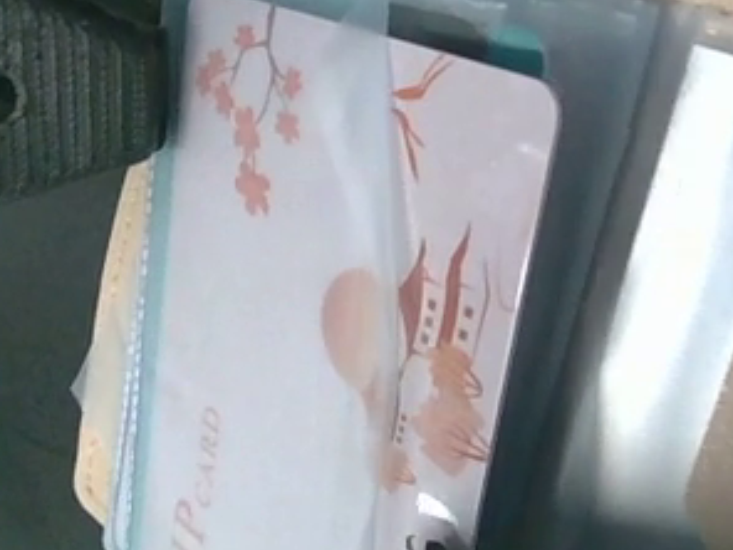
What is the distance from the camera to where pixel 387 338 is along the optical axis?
0.094 metres

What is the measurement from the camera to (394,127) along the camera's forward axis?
91mm

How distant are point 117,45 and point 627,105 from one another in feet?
0.190

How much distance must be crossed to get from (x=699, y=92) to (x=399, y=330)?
0.114 ft

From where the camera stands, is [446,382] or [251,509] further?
[251,509]

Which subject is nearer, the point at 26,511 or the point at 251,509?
the point at 251,509

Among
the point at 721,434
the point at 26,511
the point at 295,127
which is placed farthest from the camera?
the point at 26,511

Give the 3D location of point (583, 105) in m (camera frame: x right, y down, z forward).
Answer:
(0.018, -0.014, 0.081)

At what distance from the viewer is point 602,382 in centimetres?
8.4

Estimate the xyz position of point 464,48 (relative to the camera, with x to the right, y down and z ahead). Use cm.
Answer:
(0.9, -2.1, 8.8)

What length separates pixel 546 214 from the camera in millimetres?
81

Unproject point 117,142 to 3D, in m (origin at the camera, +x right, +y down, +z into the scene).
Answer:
(-0.029, -0.015, 0.114)

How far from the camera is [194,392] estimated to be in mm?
120

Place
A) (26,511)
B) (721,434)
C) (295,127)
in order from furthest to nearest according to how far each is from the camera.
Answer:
(26,511) → (295,127) → (721,434)

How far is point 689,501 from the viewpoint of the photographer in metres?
0.079

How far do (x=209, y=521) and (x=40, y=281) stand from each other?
81 mm

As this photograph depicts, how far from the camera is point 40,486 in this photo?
0.188 metres

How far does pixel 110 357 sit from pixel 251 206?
43 mm

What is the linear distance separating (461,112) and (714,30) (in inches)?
0.87

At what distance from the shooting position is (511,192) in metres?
0.082

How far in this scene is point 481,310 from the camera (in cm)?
8.6

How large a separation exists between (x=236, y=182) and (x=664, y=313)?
0.051 metres

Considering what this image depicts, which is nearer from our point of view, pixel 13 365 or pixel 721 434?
pixel 721 434
